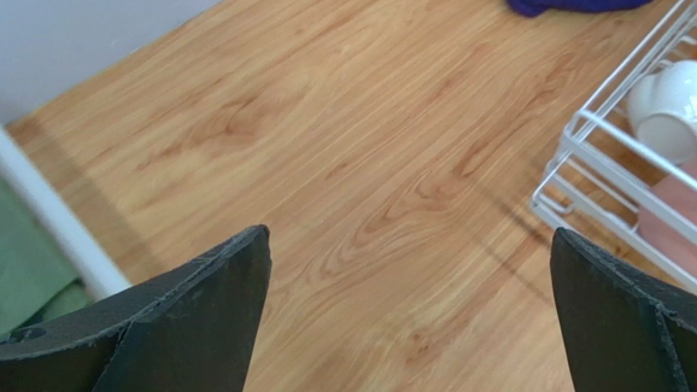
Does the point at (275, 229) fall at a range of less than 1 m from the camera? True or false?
True.

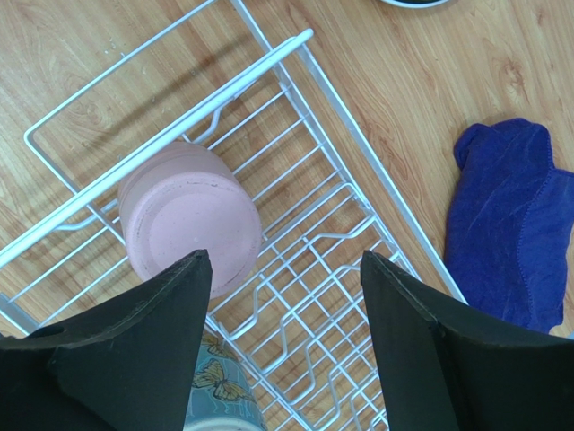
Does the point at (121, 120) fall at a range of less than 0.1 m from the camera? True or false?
False.

